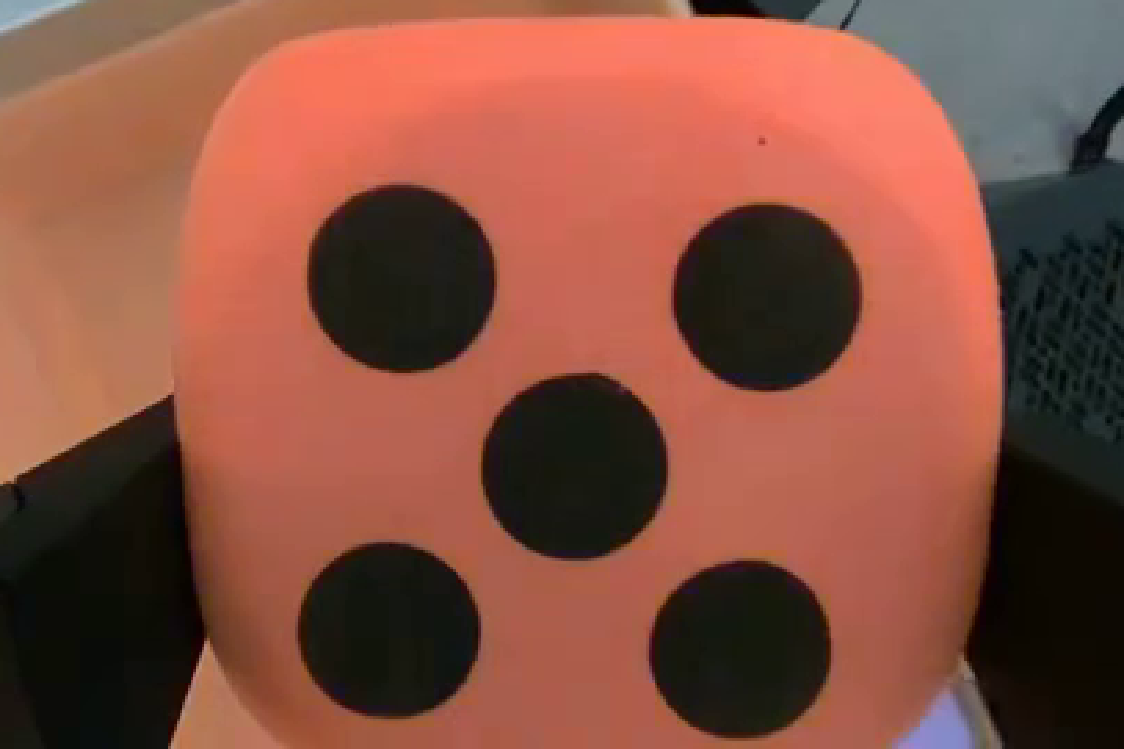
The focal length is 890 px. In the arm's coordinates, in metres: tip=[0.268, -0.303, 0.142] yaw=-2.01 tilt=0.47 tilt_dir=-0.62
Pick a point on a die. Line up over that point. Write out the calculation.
Die: pixel (584, 291)
Going straight down, the gripper lands at: (567, 408)
Gap right in the image ≈ -0.005 m
Gap up in the image ≈ 0.012 m
Image right, in the arm's axes = (cos(yaw), sin(yaw)) = (cos(-2.01), sin(-2.01)) = (-0.425, -0.905)
Image up, in the arm's axes = (-sin(yaw), cos(yaw)) = (0.905, -0.425)
Move = gap right × image right + gap up × image up = -0.005 × (-0.425, -0.905) + 0.012 × (0.905, -0.425) = (0.013, -0.001) m
Target = tip + move = (0.268, -0.303) + (0.013, -0.001) = (0.281, -0.304) m
Distance to move = √(0.013² + (-0.001)²) = 0.013 m
Lined up before moving (within 0.02 m)? 0.013 < 0.02, so yes
